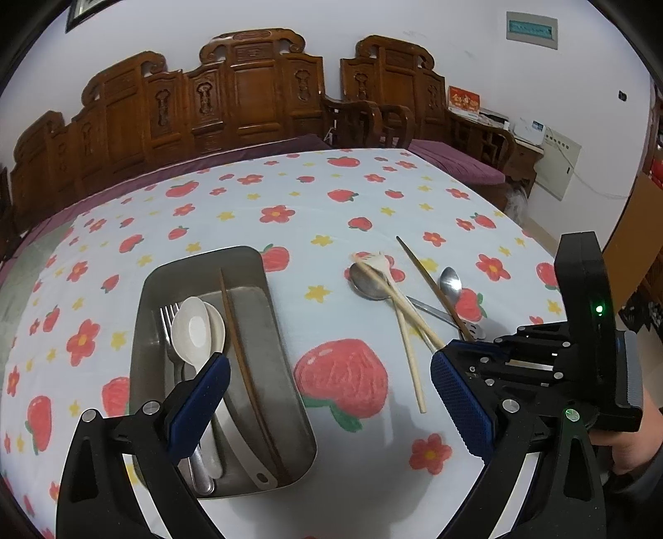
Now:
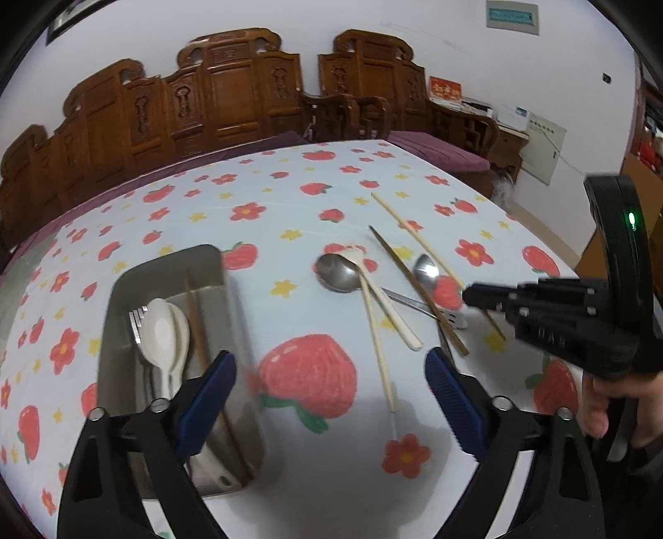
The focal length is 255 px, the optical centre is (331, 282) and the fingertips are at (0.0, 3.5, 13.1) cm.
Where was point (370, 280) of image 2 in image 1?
[397, 290]
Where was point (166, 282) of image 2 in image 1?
[199, 281]
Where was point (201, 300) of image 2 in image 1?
[234, 301]
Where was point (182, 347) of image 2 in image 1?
[216, 346]
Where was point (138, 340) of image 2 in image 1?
[168, 337]
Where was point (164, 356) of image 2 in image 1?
[198, 354]
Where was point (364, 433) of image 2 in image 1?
[394, 433]
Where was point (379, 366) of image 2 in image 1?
[411, 371]
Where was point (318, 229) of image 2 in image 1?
[348, 237]
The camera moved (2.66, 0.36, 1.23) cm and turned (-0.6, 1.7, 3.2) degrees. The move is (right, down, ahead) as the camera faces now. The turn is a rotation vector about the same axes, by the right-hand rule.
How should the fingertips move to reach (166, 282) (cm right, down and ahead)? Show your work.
In image 1: (199, 281)
Lens distortion: too large to triangulate
Depth by eye: about 22.7 cm
Right of the camera: about -17.2 cm
Down from the camera: about 0.1 cm
From the fingertips = (right, down, depth) - fingertips = (-17.2, 0.1, 22.7) - (0.0, 3.5, 13.1) = (-17.2, -3.4, 9.6) cm
Would the fingertips close on that exact spot? no
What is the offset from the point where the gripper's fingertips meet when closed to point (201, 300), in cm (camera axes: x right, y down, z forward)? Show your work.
In image 1: (234, 301)
Lens distortion: too large to triangulate
Depth by eye: about 24.1 cm
Right of the camera: about -13.5 cm
Down from the camera: about 1.9 cm
From the fingertips = (right, down, depth) - fingertips = (-13.5, 1.9, 24.1) - (0.0, 3.5, 13.1) = (-13.5, -1.6, 11.0) cm
Would the fingertips close on that exact spot? no
